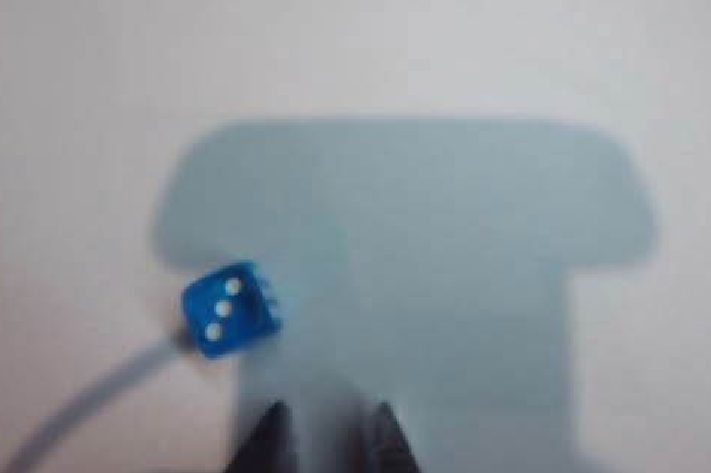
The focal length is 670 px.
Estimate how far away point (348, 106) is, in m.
0.122
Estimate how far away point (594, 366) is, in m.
0.109
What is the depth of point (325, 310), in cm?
11.2
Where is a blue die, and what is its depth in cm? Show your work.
Position in the image: (229, 305)
Edge pixels: (187, 325), (271, 290)
Size in pixels = sqrt((271 - 187)^2 + (325 - 290)^2) = 91 px
True size: about 1.3 cm
Distance = focal length * true size / size in pixels = 670 * 1.3 / 91 = 9.6 cm
